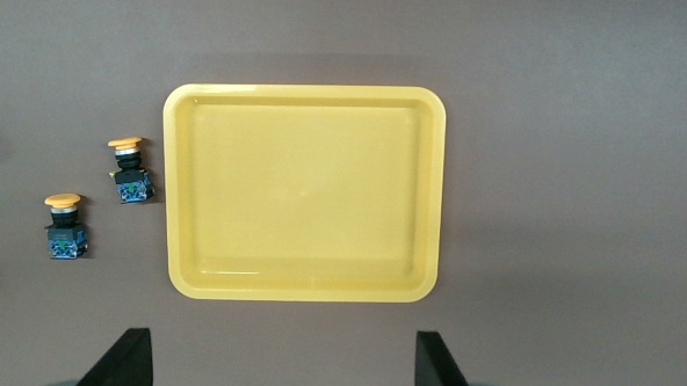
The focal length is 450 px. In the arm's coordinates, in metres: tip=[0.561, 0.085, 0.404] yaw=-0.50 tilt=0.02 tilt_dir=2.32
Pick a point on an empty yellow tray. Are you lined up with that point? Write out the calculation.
Empty yellow tray: at (304, 189)
Going straight down, the gripper lands at: (313, 191)
Offset right in the image ~ -0.012 m
Offset up in the image ~ 0.003 m
Image right, in the arm's axes = (cos(yaw), sin(yaw)) = (cos(-0.50), sin(-0.50)) = (0.878, -0.479)
Image up, in the arm's axes = (-sin(yaw), cos(yaw)) = (0.479, 0.878)
Move = offset right * image right + offset up * image up = -0.012 * (0.878, -0.479) + 0.003 * (0.479, 0.878) = (-0.009, 0.008) m
Target = tip + move = (0.561, 0.085) + (-0.009, 0.008) = (0.552, 0.093) m
Distance to move = sqrt((-0.009)**2 + 0.008**2) = 0.012 m
Lined up (within 0.02 m)? 0.012 < 0.02, so yes
